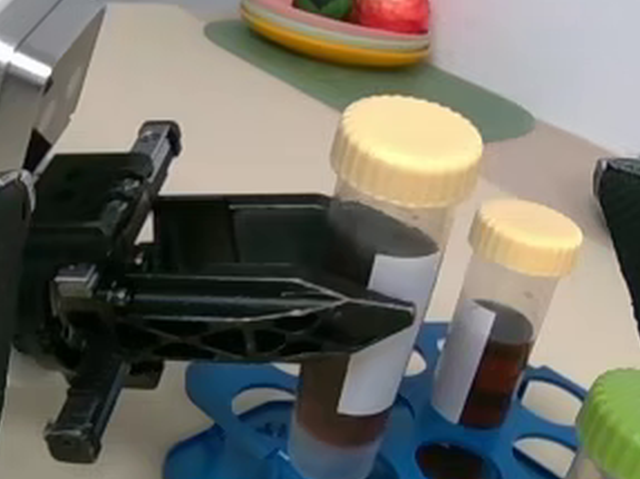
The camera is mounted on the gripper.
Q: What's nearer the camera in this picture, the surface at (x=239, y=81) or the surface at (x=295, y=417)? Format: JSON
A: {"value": "surface at (x=295, y=417)"}
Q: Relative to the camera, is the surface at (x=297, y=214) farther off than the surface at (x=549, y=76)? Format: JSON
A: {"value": false}
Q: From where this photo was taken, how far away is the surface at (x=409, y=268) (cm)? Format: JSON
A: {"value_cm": 22.0}
